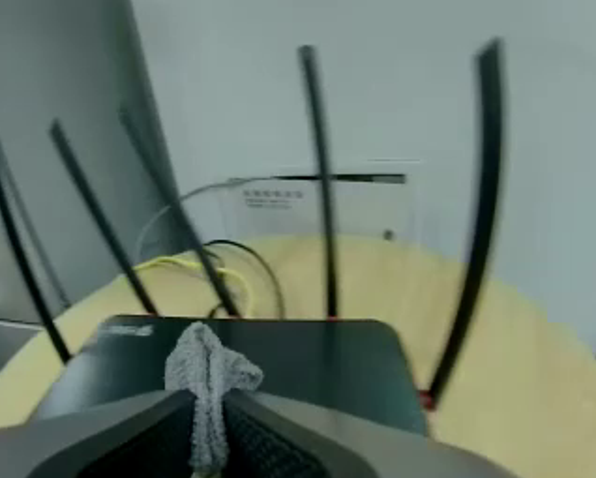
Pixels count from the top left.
[INFO] depth reading for the point at (454, 392): 7.7 inches
[INFO] depth reading for the router located at (321, 355): 7.0 inches
[INFO] line length the point at (60, 17) to the router located at (321, 355): 24.9 inches
[INFO] estimated depth of the point at (267, 74): 15.3 inches
